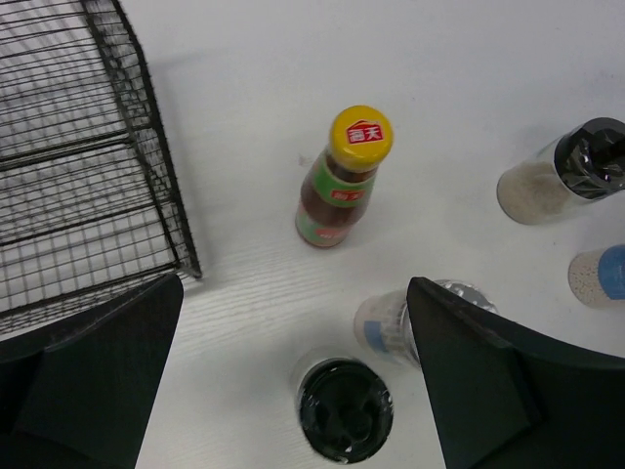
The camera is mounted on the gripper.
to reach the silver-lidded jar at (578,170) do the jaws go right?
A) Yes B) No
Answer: A)
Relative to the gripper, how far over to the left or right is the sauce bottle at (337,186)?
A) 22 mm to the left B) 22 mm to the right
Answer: B)
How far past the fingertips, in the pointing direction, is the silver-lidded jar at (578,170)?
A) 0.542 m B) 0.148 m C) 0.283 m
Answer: B)
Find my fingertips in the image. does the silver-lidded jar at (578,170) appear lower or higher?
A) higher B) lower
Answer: A)
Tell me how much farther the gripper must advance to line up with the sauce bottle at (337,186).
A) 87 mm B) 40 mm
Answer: A)
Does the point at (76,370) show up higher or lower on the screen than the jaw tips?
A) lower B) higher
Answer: A)
